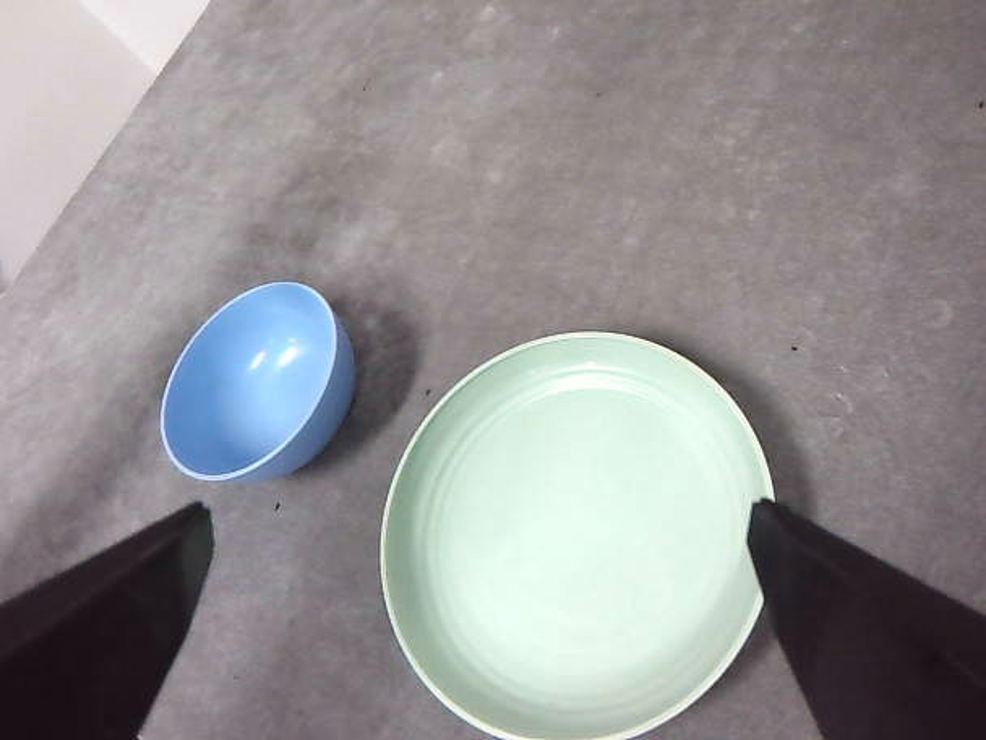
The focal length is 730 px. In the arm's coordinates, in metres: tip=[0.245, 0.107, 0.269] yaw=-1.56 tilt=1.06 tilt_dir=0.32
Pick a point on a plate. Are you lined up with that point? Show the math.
Plate: pixel (574, 529)
Spot straight below the gripper: (759, 725)
Offset right in the image ≈ -0.071 m
Offset up in the image ≈ 0.091 m
Image right, in the arm's axes = (cos(yaw), sin(yaw)) = (cos(-1.56), sin(-1.56)) = (0.011, -1.000)
Image up, in the arm's axes = (-sin(yaw), cos(yaw)) = (1.000, 0.011)
Move = offset right × image right + offset up × image up = -0.071 × (0.011, -1.000) + 0.091 × (1.000, 0.011) = (0.090, 0.072) m
Target = tip + move = (0.245, 0.107) + (0.090, 0.072) = (0.335, 0.179) m
Length of the move = √(0.090² + 0.072²) = 0.115 m
Lined up (within 0.02 m)? 0.115 ≥ 0.02, so no
